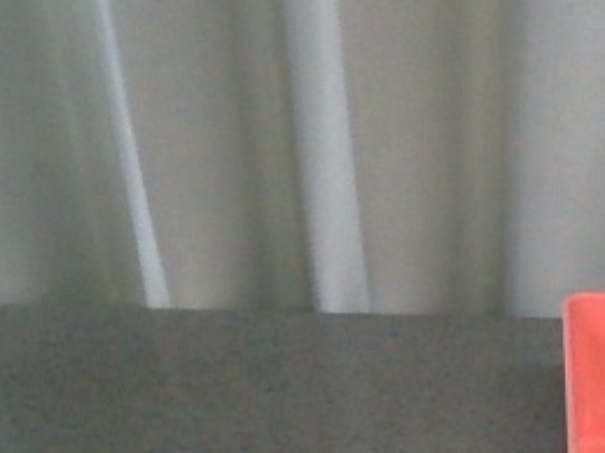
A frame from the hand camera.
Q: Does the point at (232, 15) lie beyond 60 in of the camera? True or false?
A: false
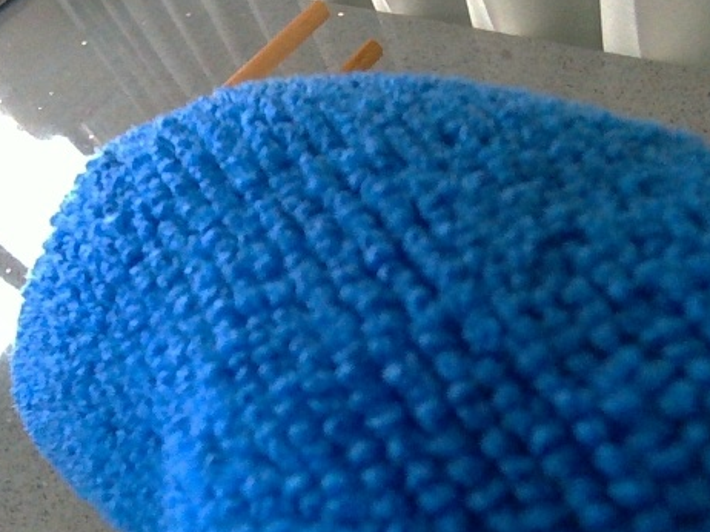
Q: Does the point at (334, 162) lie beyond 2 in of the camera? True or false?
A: true
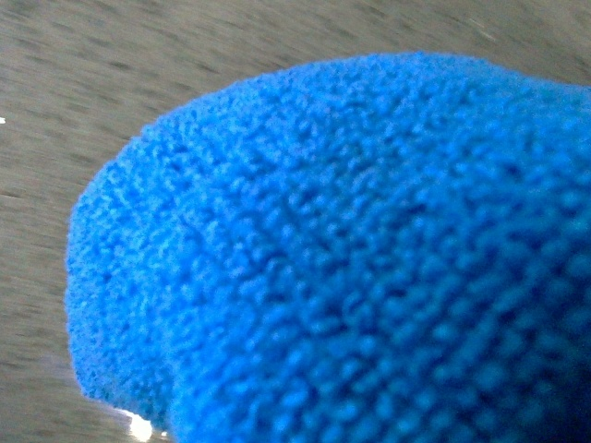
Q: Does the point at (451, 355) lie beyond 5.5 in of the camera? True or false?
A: false
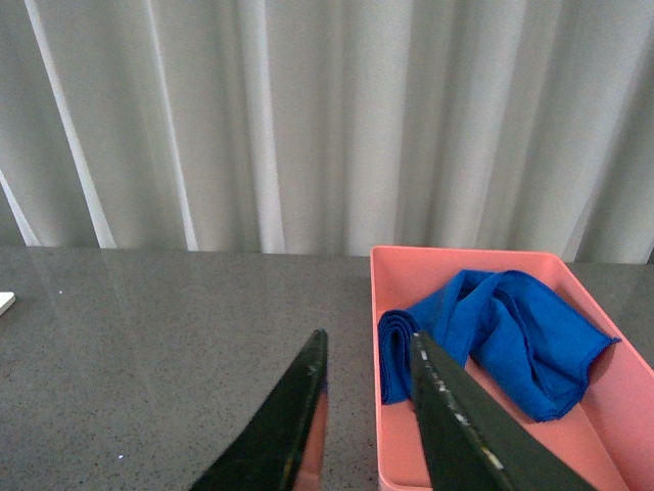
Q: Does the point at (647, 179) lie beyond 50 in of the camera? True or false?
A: false
